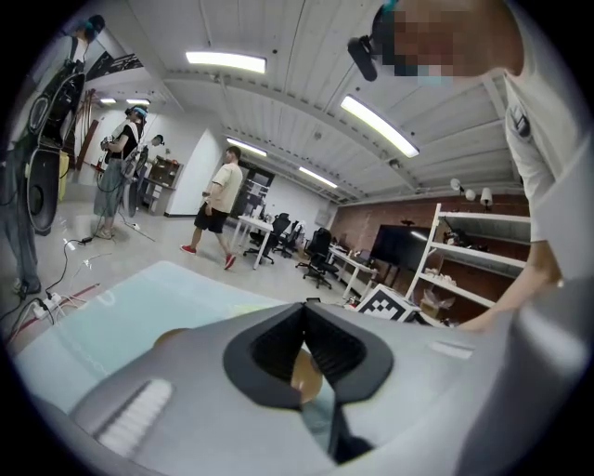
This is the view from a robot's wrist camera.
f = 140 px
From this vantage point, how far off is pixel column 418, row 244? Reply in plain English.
By my estimate, pixel column 418, row 244 is 6.2 feet from the camera.

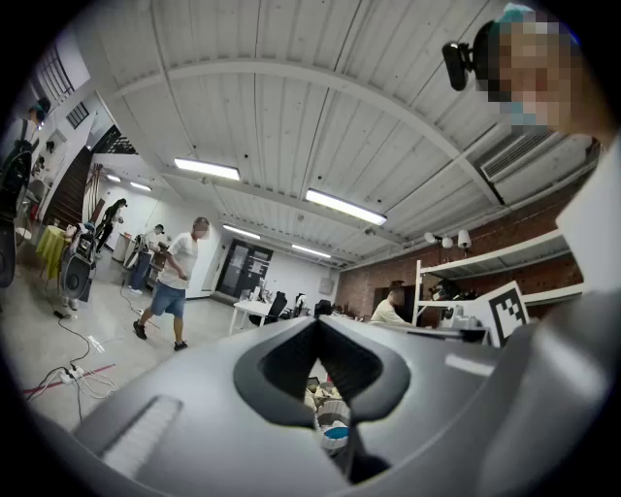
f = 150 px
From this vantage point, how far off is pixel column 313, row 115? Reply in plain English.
By my estimate, pixel column 313, row 115 is 3.9 feet from the camera.

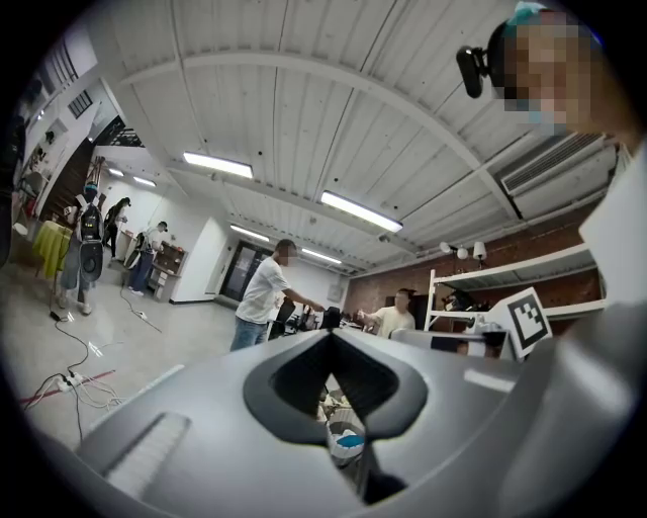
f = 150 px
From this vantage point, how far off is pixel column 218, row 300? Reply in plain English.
By my estimate, pixel column 218, row 300 is 15.5 feet from the camera.

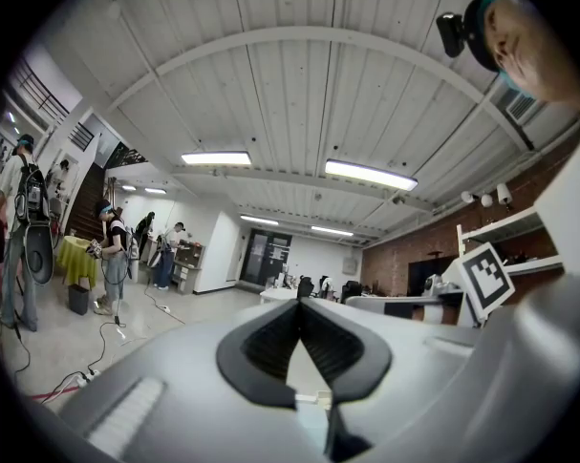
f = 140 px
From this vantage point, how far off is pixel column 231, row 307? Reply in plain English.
By my estimate, pixel column 231, row 307 is 10.5 feet from the camera.

